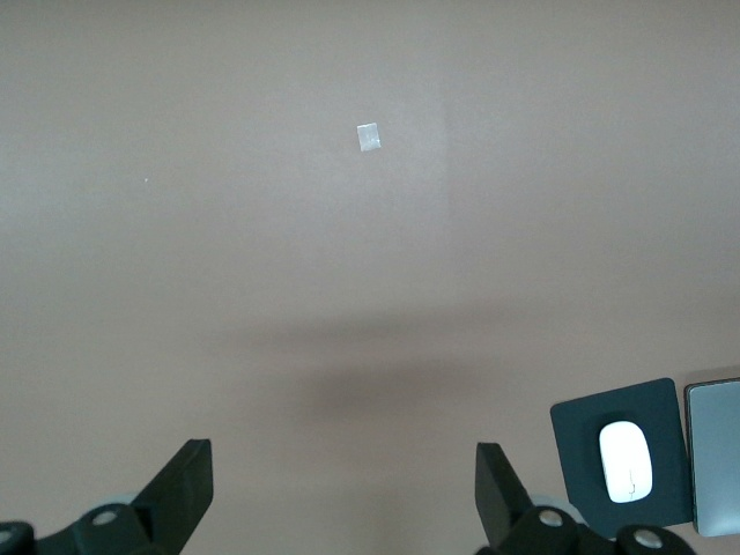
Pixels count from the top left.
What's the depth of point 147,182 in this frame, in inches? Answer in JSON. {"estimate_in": 21.5}
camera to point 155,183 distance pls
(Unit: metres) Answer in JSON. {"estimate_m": 0.547}
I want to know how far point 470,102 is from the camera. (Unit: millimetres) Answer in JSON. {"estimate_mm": 524}
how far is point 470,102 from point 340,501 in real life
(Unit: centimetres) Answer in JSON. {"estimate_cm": 54.1}
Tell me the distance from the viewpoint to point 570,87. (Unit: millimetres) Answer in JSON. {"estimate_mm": 519}
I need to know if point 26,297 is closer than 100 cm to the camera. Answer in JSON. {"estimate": true}
